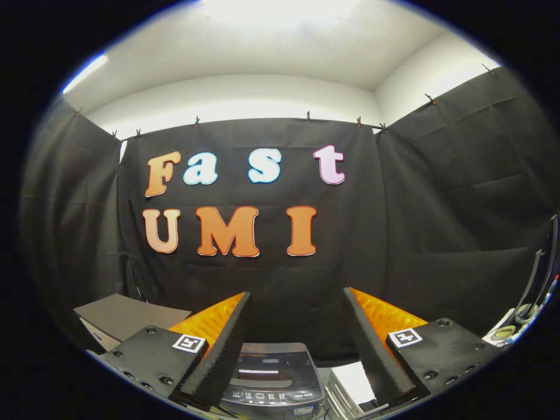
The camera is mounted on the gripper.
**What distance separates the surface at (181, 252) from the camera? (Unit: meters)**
~1.04 m

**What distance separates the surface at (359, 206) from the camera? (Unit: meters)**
~1.08 m

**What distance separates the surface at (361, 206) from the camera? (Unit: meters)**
~1.08 m

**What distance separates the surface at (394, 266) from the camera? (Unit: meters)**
~0.94 m

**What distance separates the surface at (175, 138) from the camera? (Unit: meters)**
~1.19 m

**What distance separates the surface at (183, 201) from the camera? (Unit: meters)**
~1.08 m

